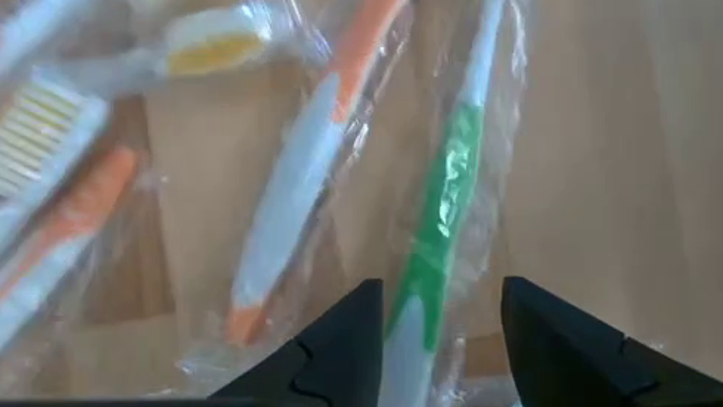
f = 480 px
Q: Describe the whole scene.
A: Several toothbrushes in clear plastic wrappers lie on a brown, wood-like surface. One has a green and white handle, and others are orange and pale grey or white. Two black gripper fingers reach in from the bottom, on either side of the green one.
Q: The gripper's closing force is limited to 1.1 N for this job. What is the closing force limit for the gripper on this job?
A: The closing force limit is 1.1 N.
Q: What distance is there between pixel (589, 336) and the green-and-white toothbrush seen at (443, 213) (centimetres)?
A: 5.4 centimetres
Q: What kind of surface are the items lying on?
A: They are lying on a brown surface that looks like wood.
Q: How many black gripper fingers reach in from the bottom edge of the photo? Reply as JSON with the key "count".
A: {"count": 2}
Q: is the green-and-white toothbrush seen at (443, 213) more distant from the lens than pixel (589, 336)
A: Yes
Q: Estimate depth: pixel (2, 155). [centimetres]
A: 11.9 centimetres
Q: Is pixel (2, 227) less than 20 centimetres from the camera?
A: Yes
